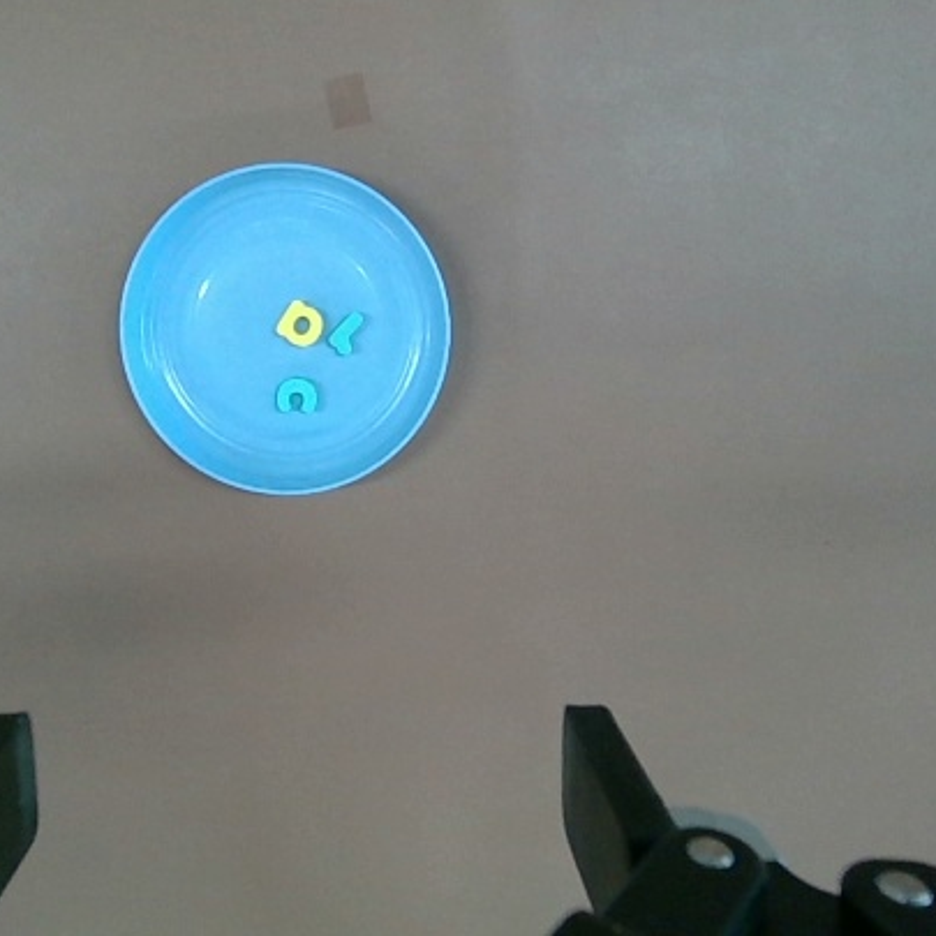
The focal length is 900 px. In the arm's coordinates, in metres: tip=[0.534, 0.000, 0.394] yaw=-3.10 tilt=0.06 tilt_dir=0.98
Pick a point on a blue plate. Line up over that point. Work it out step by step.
Blue plate: at (294, 248)
Spot straight below the gripper: (368, 403)
Gap right in the image ≈ -0.043 m
Gap up in the image ≈ 0.096 m
Image right, in the arm's axes = (cos(yaw), sin(yaw)) = (cos(-3.10), sin(-3.10)) = (-0.999, -0.042)
Image up, in the arm's axes = (-sin(yaw), cos(yaw)) = (0.042, -0.999)
Move = gap right × image right + gap up × image up = -0.043 × (-0.999, -0.042) + 0.096 × (0.042, -0.999) = (0.047, -0.094) m
New position = tip + move = (0.534, 0.000) + (0.047, -0.094) = (0.581, -0.094) m
Length of the move = √(0.047² + (-0.094)²) = 0.105 m
Lined up before moving (within 0.02 m)? 0.105 ≥ 0.02, so no
